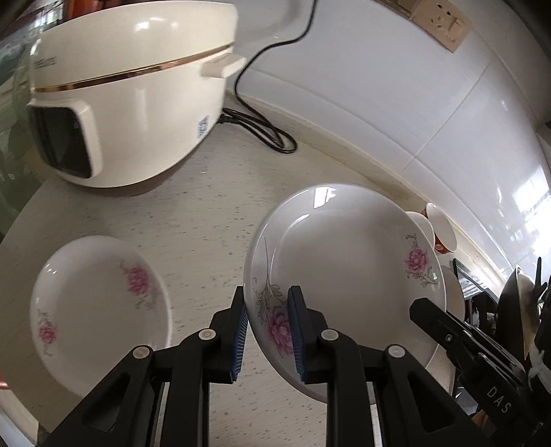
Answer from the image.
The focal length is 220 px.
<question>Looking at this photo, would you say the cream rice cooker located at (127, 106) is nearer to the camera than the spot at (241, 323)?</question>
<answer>no</answer>
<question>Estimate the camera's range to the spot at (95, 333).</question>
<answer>13.9 cm</answer>
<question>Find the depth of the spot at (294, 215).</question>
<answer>14.7 cm</answer>
